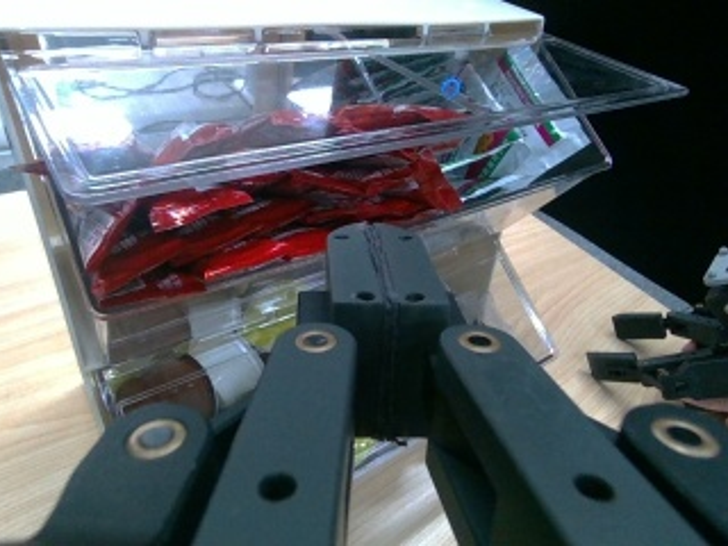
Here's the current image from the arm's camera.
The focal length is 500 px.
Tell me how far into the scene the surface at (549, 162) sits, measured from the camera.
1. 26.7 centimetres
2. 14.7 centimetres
1.
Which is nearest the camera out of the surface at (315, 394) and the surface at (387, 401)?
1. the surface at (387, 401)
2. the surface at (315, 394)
2.
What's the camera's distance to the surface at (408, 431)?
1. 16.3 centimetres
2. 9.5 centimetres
2.
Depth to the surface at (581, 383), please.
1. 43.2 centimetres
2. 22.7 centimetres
1.
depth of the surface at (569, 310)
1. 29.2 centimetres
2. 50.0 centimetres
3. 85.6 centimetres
2.
